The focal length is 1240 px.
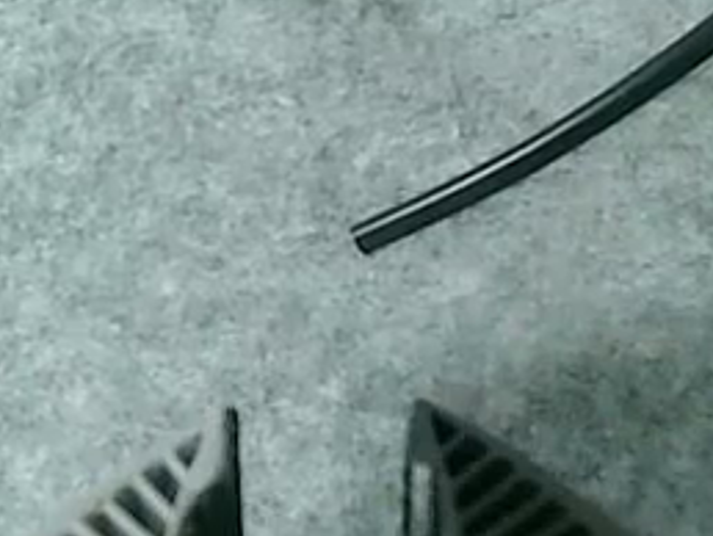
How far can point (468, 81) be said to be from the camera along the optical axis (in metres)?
0.18

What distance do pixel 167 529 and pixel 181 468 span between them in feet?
0.04

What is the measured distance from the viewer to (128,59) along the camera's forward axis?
0.679 ft

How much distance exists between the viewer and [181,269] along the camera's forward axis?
0.621 feet

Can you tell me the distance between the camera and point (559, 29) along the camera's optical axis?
0.601 ft

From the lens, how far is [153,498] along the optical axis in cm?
11.7

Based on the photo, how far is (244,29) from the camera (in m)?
0.20

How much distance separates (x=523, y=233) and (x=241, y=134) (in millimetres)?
49

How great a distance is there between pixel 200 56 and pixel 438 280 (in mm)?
58

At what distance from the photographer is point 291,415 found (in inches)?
6.89

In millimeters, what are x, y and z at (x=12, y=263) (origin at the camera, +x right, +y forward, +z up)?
(-55, 200, 1)

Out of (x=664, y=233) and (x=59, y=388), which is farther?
(x=59, y=388)

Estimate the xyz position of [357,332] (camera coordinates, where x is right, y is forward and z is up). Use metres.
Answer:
(0.000, 0.176, -0.009)

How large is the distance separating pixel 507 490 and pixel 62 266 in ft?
0.34

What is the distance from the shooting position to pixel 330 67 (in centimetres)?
19.4

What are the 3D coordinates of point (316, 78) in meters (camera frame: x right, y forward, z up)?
(-0.006, 0.194, 0.030)

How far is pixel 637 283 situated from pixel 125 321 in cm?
7.6

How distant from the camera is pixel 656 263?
16.6 centimetres

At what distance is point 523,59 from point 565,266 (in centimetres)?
3.4

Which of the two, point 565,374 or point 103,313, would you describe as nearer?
point 565,374
